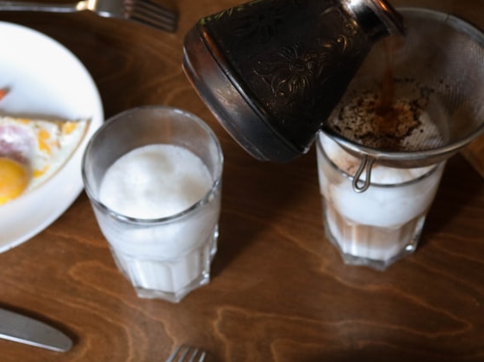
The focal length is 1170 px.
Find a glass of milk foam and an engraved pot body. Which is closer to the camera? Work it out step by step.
Glass of milk foam: at (157, 197), depth: about 67.7 cm
Engraved pot body: at (288, 58), depth: about 59.9 cm
Depths: 59.9 < 67.7
Closer to the camera: engraved pot body
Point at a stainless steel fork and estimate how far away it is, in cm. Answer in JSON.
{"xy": [92, 4], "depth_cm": 83.7}
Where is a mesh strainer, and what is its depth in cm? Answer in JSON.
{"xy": [424, 93], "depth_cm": 74.2}
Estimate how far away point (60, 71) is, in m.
0.808
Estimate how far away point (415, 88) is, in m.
0.744
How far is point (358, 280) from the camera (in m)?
0.726
